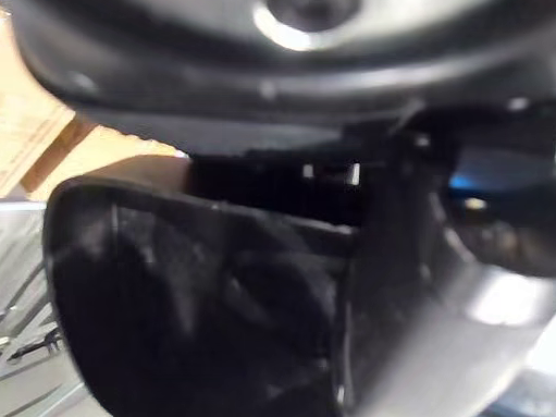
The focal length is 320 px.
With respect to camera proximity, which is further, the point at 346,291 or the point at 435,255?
the point at 346,291

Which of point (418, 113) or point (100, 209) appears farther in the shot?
point (100, 209)

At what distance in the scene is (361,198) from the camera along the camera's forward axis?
88mm

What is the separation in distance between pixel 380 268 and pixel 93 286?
4.25 inches

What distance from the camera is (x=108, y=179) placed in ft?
0.34

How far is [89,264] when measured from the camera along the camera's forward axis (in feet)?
0.40

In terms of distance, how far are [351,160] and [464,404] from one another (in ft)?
0.18

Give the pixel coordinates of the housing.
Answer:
(194, 319)

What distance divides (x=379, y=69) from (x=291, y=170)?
4.9 centimetres

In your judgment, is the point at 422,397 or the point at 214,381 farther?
the point at 214,381

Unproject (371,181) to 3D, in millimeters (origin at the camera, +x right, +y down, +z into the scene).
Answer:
(21, -6, 72)

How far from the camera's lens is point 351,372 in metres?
0.08

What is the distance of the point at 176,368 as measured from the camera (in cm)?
12.5

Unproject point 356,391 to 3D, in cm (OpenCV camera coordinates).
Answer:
(1.9, 4.5, 7.6)

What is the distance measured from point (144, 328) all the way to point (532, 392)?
141mm

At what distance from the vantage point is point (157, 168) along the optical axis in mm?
105

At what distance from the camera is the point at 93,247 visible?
0.395 feet

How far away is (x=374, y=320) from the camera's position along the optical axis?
0.216 ft
